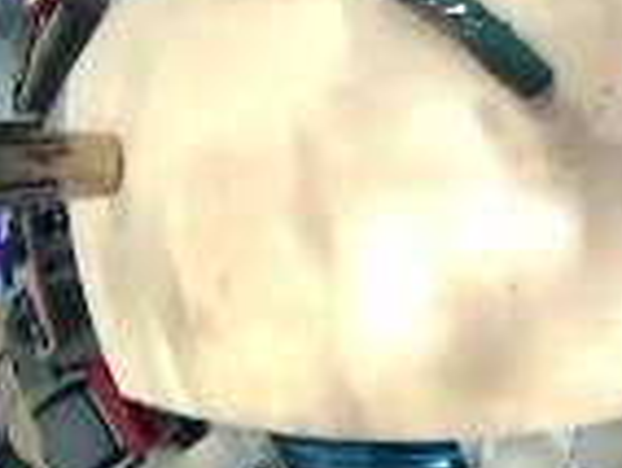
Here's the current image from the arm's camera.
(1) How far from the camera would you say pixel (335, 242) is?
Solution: Pixel (335, 242) sits 32.4 cm from the camera.
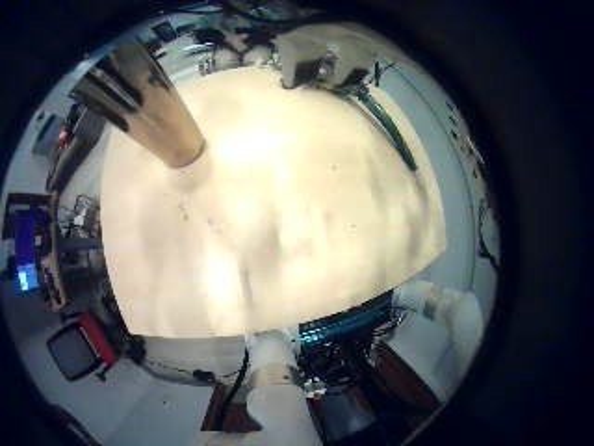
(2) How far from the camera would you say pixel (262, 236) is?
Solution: Pixel (262, 236) sits 25.9 cm from the camera.
